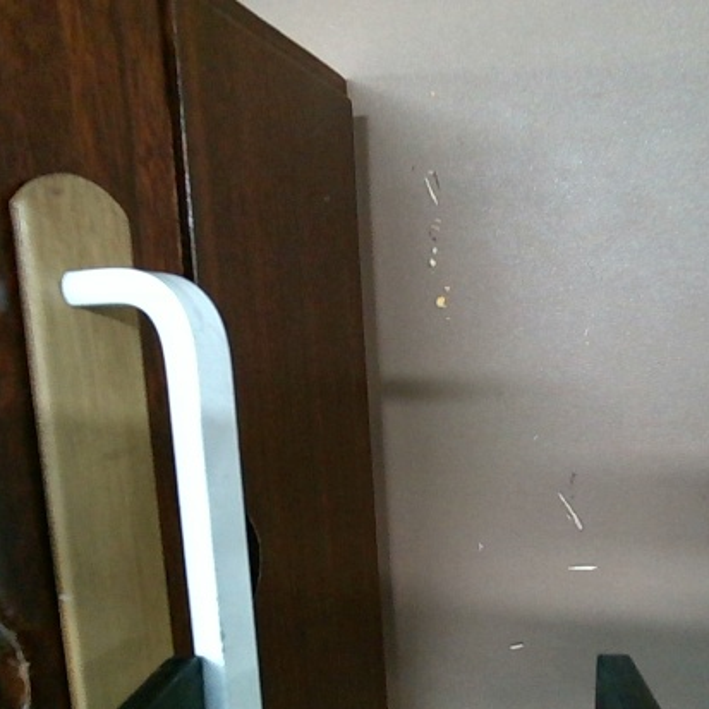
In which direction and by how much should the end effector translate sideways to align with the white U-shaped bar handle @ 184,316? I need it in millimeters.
43 millimeters to the left
